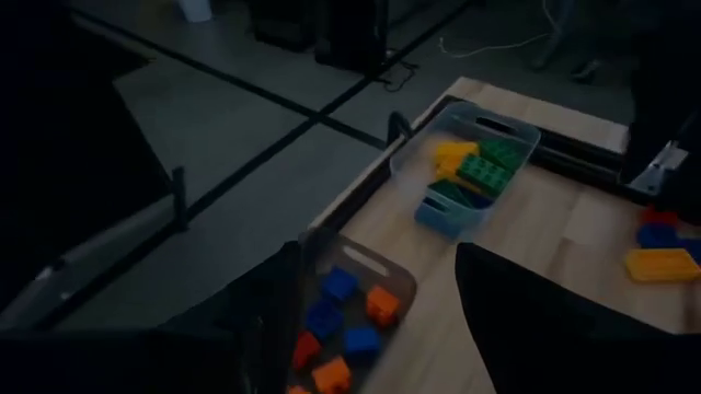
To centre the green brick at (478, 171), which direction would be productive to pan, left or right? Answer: right
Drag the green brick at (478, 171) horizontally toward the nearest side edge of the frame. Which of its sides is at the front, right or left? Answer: right
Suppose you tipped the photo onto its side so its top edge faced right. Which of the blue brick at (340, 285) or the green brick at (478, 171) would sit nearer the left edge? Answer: the blue brick
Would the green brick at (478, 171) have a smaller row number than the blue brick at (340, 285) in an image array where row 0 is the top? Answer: yes
